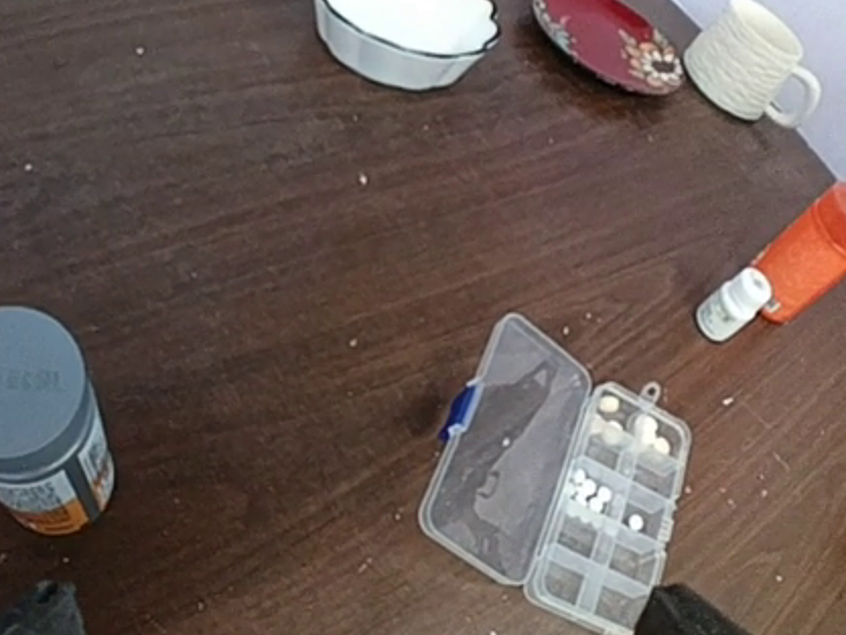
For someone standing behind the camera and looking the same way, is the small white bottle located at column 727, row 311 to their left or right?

right

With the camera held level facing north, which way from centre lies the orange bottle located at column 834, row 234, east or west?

east

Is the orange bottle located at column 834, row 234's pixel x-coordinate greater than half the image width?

yes

